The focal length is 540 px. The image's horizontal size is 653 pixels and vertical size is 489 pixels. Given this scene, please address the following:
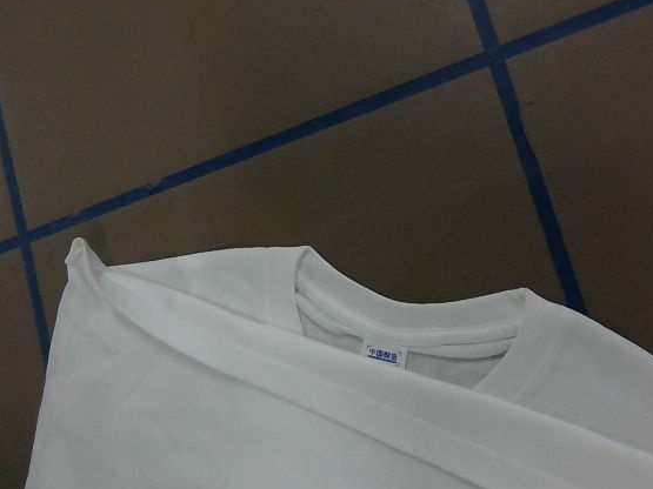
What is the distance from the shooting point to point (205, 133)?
15.95 inches

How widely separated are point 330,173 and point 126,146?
166 mm

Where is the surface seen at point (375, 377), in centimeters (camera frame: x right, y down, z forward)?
(3.2, 8.6, 34.8)

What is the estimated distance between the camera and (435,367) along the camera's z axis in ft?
1.13

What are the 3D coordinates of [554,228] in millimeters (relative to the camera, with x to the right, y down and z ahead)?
(139, -10, 329)

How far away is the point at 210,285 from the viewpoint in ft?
1.29

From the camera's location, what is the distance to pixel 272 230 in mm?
385

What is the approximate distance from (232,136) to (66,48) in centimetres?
17.2

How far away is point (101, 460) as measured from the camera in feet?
1.33

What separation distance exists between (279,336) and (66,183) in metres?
0.22

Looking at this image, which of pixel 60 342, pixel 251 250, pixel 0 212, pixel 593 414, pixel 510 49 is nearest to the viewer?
pixel 593 414

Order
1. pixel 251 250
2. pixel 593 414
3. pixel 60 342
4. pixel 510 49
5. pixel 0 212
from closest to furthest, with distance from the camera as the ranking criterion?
pixel 593 414 < pixel 510 49 < pixel 251 250 < pixel 60 342 < pixel 0 212

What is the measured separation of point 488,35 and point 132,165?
0.27 meters

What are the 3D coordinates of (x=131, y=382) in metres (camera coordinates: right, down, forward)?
(-0.144, 0.102, 0.403)

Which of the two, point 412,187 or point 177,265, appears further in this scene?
point 177,265

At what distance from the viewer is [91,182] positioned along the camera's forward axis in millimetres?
431

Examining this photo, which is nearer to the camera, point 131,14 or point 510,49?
point 510,49

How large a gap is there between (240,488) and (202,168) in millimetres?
228

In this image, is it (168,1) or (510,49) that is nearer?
(510,49)

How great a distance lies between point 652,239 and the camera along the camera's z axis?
0.31 meters

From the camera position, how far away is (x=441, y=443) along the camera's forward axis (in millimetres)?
333

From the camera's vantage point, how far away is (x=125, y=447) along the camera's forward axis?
402 millimetres

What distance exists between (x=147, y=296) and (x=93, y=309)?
4.8 centimetres
